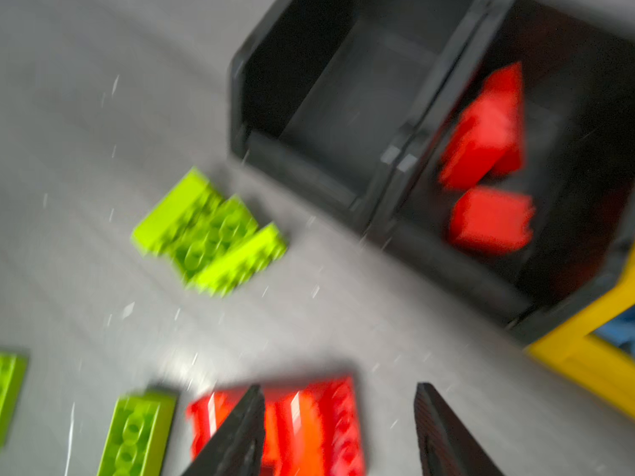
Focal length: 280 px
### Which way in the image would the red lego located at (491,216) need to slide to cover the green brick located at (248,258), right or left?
left

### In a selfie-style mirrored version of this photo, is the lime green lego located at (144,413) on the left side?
no

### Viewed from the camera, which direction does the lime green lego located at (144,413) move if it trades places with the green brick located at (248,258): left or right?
right

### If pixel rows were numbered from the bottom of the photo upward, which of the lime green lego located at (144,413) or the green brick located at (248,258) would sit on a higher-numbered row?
the green brick

